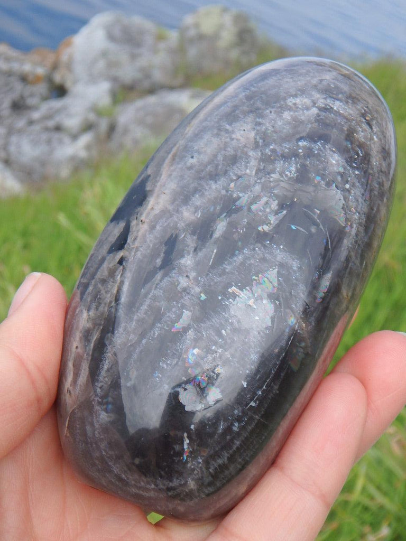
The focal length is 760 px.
Quick sanity check: the gray rock at (121, 54) more than 210 cm out from the camera? Return JSON. Answer: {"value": true}
How do the spot at pixel (135, 52) and the spot at pixel (86, 301) compare, which is closer to the camera? Return JSON. Answer: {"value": "spot at pixel (86, 301)"}
Let me know whether the spot at pixel (263, 121) is farther from the camera than 200 cm. Return JSON. Answer: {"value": false}
